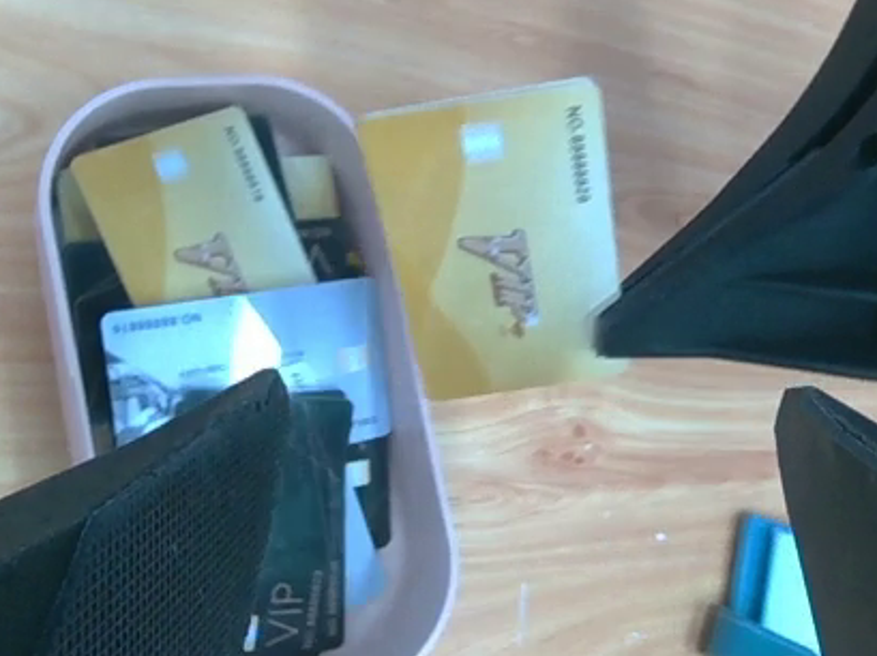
Interpolating halfway from the gold card at <485, 164> toward the black VIP card at <296, 624>, is the new point to the right or left of where you started? -> left
Which way, left or right, should the view swing so the shot moves off the gold card at <485, 164> and onto the black VIP card at <296, 624>? -> left
